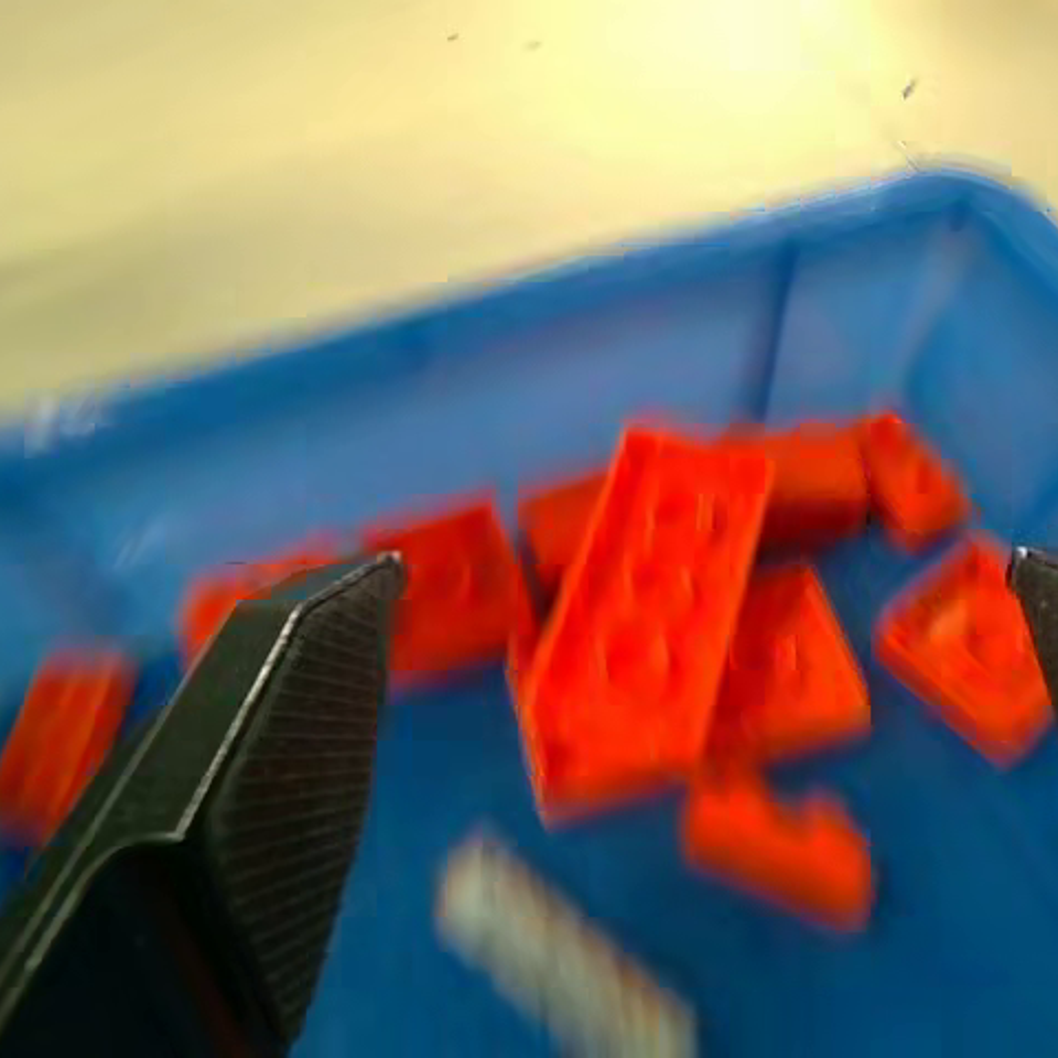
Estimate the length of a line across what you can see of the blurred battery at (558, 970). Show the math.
Physical size ≈ 1.8 cm
Endpoints: (525, 1010), (596, 928)
Size in the image = √((596 - 525)² + (1010 - 928)²) = 108 px
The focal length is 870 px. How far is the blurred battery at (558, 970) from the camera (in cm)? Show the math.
Depth = focal length · physical size / size in the image = 870 · 1.8 / 108 = 14.5 cm
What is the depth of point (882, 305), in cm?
18.5
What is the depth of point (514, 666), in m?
0.166
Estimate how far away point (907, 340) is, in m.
0.196
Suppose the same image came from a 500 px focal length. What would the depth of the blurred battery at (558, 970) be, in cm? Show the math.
Depth = focal length · physical size / size in the image = 500 · 1.8 / 108 = 8.3 cm
